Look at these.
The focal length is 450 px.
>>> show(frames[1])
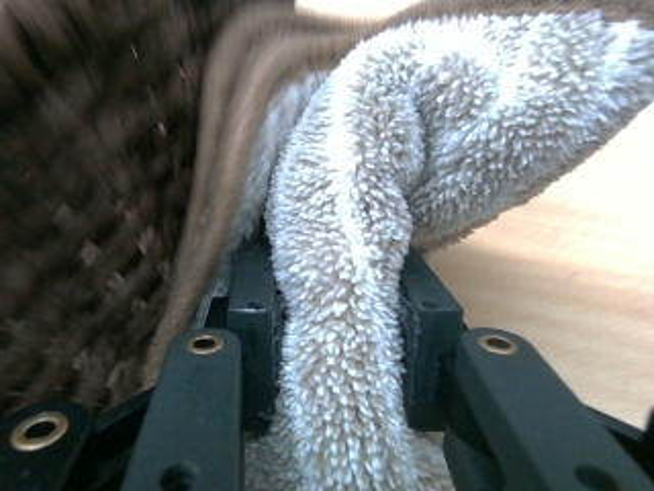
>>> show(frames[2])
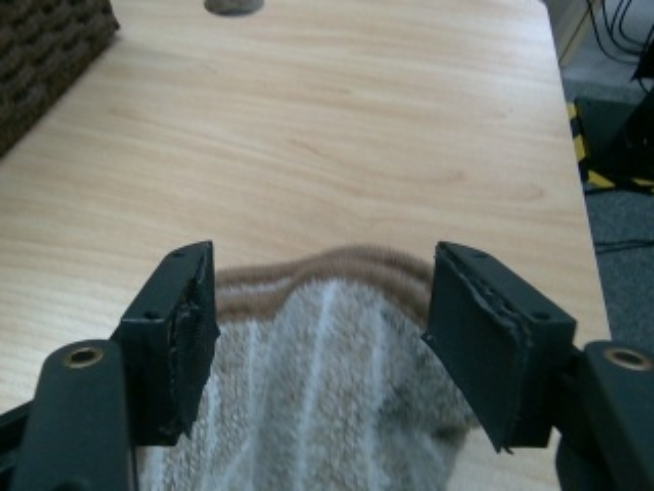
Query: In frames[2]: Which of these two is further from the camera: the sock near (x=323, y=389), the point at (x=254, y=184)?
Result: The point at (x=254, y=184).
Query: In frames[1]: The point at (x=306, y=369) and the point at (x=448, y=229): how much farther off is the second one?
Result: 0.022 m.
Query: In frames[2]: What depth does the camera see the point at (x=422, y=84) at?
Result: 0.303 m.
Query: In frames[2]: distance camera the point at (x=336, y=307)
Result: 0.171 m.
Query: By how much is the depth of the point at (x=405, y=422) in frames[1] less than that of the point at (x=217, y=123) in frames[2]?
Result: 0.187 m.
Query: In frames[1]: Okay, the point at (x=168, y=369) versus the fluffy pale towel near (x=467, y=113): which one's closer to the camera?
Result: The point at (x=168, y=369).
